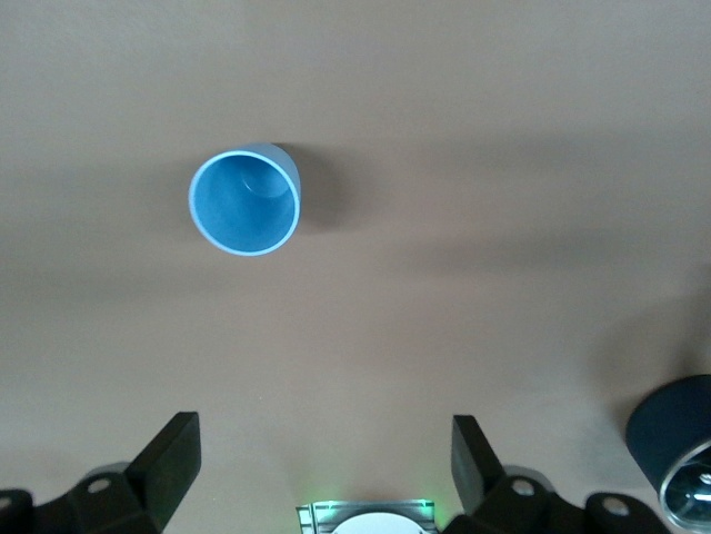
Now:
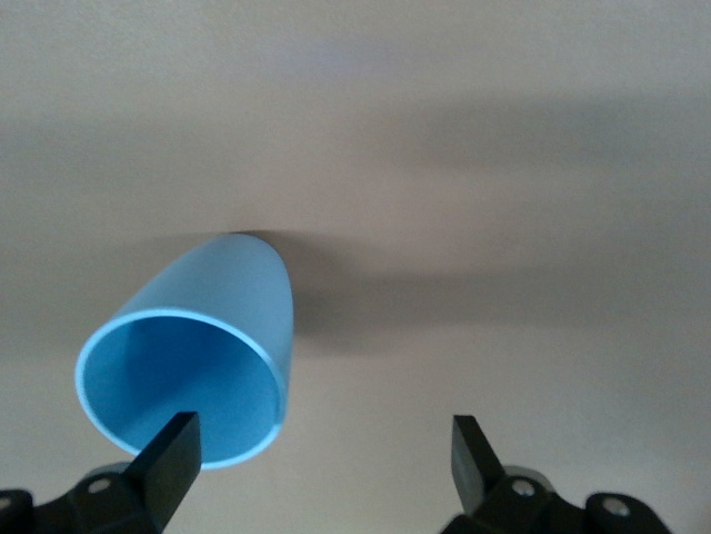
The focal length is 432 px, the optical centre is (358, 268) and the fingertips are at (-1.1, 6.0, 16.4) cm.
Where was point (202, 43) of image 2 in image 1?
[245, 27]
